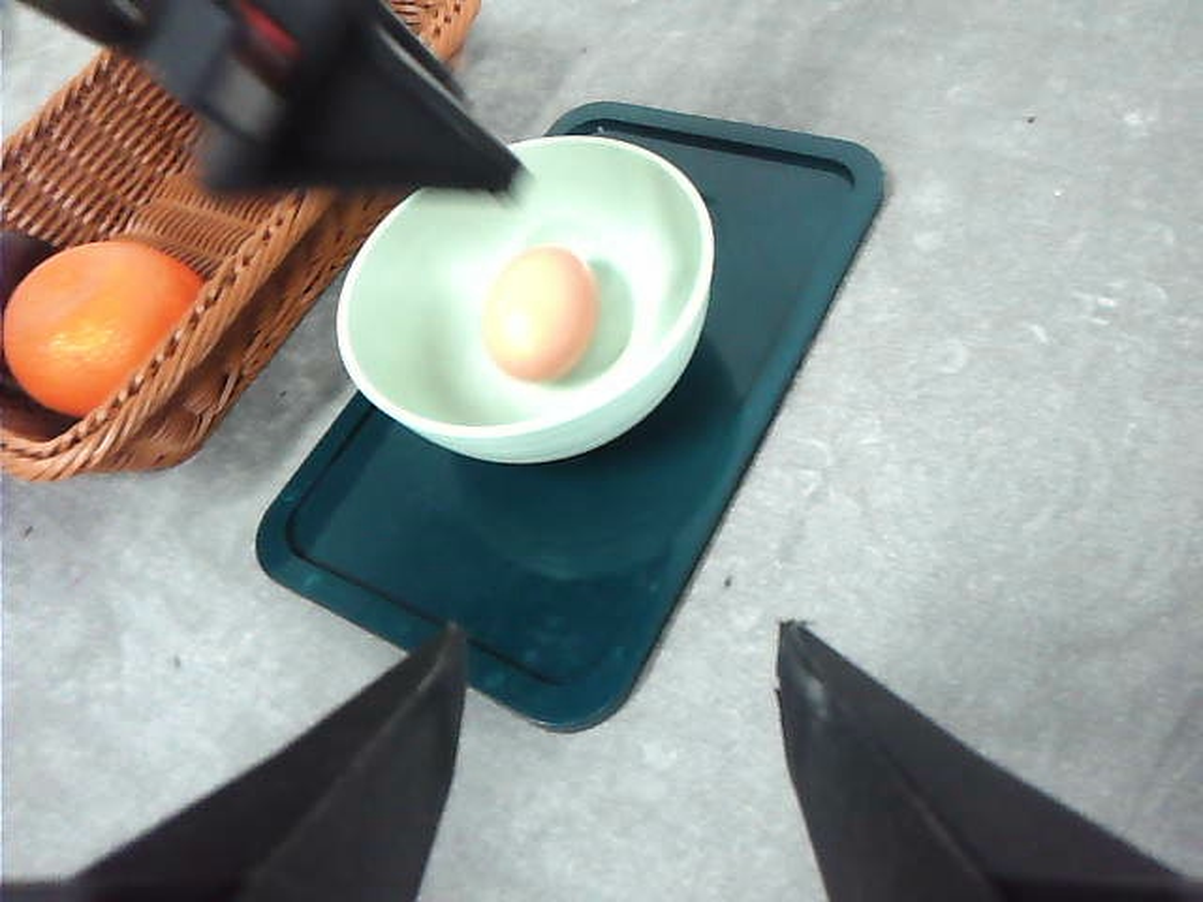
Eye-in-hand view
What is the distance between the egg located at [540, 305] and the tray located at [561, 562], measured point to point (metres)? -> 0.094 metres
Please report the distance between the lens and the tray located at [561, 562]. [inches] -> 11.8 inches
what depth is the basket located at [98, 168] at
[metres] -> 0.423 metres
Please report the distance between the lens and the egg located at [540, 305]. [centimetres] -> 31.1 centimetres
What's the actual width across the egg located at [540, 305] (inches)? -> 1.7 inches
